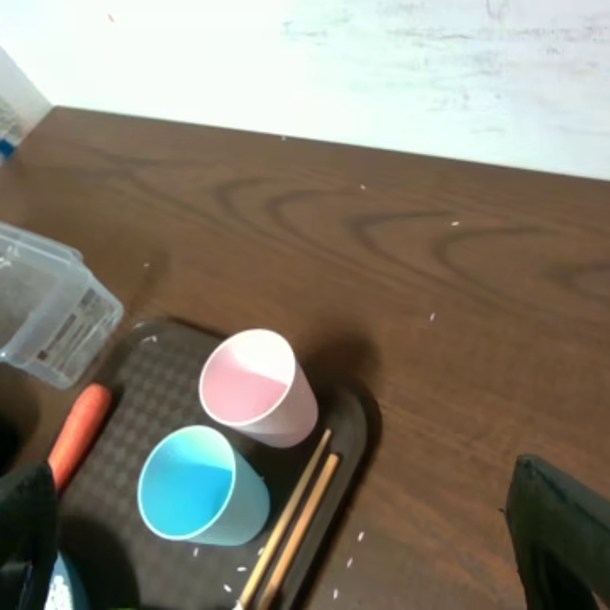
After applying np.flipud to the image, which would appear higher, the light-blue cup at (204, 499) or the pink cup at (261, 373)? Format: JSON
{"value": "the light-blue cup"}
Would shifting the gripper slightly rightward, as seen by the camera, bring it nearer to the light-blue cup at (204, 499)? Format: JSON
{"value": "no"}
